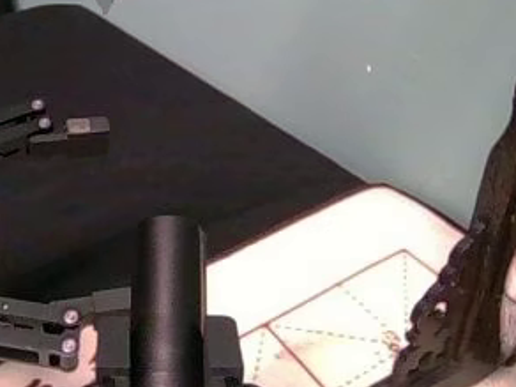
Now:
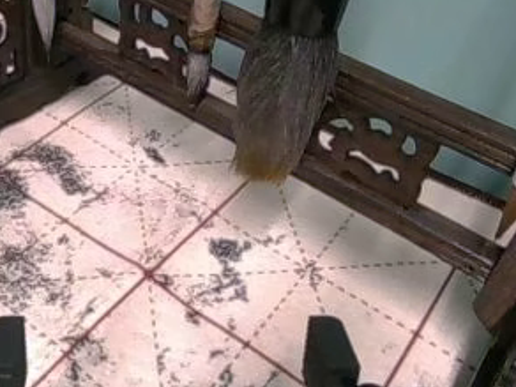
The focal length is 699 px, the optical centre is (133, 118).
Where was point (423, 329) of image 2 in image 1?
out of view
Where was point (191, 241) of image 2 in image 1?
out of view
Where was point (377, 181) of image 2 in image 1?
out of view
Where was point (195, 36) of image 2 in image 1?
out of view
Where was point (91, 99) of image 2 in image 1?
out of view
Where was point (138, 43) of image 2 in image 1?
out of view
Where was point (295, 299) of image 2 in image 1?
out of view
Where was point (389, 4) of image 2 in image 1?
out of view
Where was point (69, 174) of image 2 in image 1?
out of view
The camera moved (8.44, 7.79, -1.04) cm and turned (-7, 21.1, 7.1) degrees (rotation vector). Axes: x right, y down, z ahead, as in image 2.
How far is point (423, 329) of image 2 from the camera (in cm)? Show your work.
Same point in image 1: out of view, so can't triangulate
Depth: about 27.8 cm
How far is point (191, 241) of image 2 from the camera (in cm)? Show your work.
Same point in image 1: out of view, so can't triangulate
Depth: about 30.9 cm
